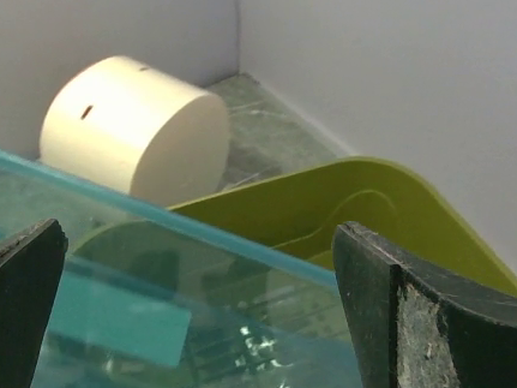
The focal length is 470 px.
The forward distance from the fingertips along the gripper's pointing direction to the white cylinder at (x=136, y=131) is 323 mm.
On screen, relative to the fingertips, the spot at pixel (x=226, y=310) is lower.
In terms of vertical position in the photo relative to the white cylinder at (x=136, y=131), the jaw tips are further down.
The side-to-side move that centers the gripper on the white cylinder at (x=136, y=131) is 97 mm to the left.
